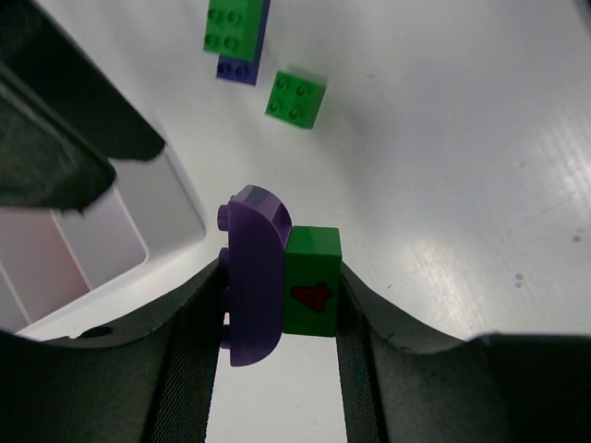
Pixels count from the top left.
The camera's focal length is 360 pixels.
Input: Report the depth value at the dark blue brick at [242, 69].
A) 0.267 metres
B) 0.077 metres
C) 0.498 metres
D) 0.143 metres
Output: A)
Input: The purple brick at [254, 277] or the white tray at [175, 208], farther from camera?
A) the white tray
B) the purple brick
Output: A)
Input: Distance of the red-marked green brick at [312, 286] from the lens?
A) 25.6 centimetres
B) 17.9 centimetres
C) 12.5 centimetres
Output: C)
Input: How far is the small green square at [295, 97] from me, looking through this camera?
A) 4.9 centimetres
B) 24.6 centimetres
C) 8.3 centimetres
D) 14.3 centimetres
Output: B)
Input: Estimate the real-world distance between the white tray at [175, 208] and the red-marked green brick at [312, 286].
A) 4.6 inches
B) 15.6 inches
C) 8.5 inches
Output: C)
